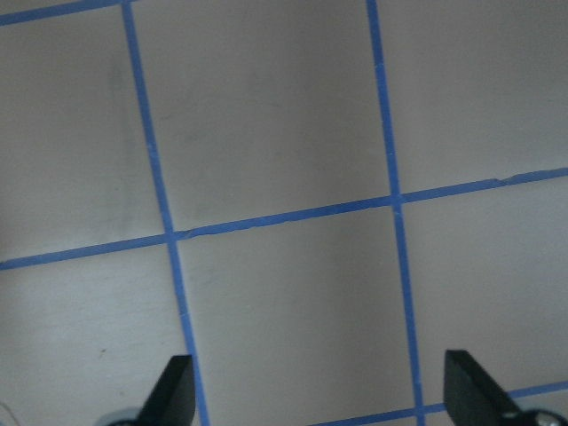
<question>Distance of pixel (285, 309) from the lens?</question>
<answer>44.4 cm.</answer>
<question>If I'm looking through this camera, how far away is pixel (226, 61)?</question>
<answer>41.0 cm.</answer>
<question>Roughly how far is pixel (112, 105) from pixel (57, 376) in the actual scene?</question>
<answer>29.9 cm.</answer>
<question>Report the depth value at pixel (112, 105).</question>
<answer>41.3 cm.</answer>
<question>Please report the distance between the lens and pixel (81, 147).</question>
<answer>41.8 cm.</answer>
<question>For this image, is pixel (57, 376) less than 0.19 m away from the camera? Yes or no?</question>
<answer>No.</answer>
